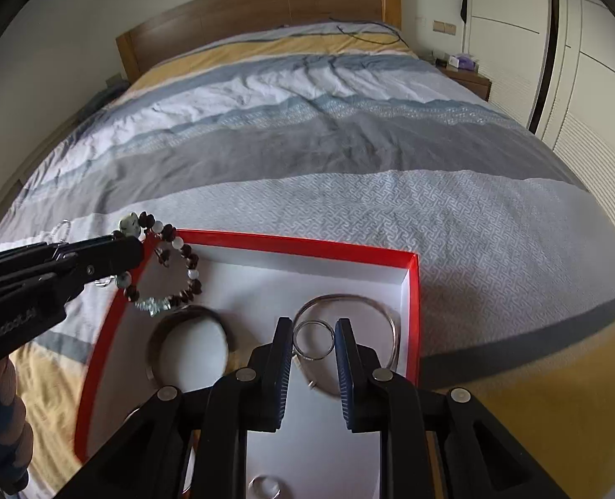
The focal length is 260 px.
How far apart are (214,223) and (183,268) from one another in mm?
54

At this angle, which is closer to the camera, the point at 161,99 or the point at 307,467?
the point at 307,467

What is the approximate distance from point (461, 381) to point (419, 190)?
6.80 inches

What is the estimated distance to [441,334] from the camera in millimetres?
148

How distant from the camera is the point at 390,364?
14.3 cm

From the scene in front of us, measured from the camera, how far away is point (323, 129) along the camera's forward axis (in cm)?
32.2

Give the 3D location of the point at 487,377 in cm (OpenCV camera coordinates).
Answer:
(11.6, 8.1, 12.1)

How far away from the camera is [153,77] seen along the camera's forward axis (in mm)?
970

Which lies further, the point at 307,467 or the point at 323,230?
the point at 323,230

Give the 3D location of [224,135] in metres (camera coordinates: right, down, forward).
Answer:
(-0.129, -0.177, 0.357)

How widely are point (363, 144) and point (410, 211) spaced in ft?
0.393

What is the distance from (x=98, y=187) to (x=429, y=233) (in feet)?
1.632

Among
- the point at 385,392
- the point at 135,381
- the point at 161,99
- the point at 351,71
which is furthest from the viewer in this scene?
the point at 161,99

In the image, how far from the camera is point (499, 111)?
39.0cm

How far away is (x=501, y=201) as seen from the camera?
0.208m

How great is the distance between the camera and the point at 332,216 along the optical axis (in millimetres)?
217

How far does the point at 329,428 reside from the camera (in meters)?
0.126

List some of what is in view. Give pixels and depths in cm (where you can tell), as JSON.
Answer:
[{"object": "thin silver bangle", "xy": [384, 310]}, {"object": "wooden headboard", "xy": [265, 12]}, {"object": "white floor", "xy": [365, 328], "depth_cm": 16.1}, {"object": "dark bangle", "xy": [157, 343]}, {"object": "small silver ring", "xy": [313, 339]}, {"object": "beaded bracelet", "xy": [169, 271]}]
